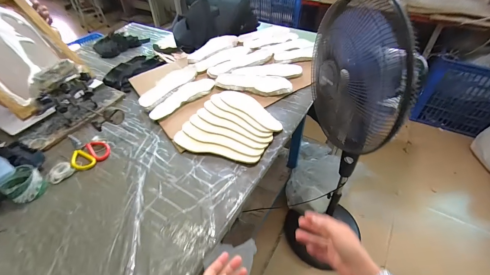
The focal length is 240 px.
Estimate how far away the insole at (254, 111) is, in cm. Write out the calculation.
Opposite edges: (222, 91), (282, 128)
Physical size ≈ 24.3 cm
Size in the image = sqrt((282 - 222)^2 + (128 - 91)^2) = 70 px
Depth = focal length * physical size / size in the image = 240 * 24.3 / 70 = 83.3 cm
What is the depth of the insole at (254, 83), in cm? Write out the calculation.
Opposite edges: (215, 82), (292, 87)
Physical size ≈ 30.0 cm
Size in the image = sqrt((292 - 215)^2 + (87 - 82)^2) = 77 px
Depth = focal length * physical size / size in the image = 240 * 30.0 / 77 = 93.5 cm
